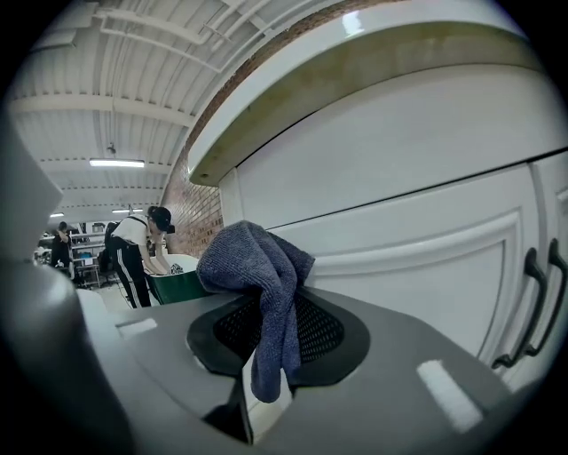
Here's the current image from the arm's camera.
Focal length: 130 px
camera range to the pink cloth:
Can't see any pink cloth
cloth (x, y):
[257, 267]
